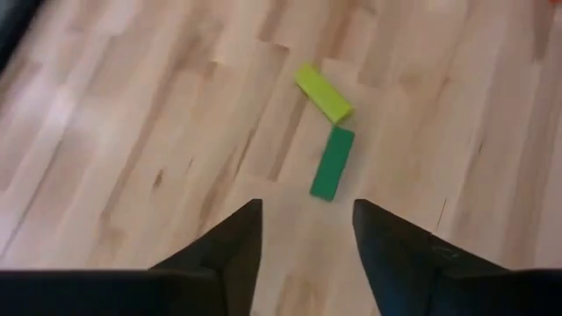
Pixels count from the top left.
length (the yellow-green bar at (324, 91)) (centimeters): 8
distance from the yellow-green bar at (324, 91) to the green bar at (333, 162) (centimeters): 8
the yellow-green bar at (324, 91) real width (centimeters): 3
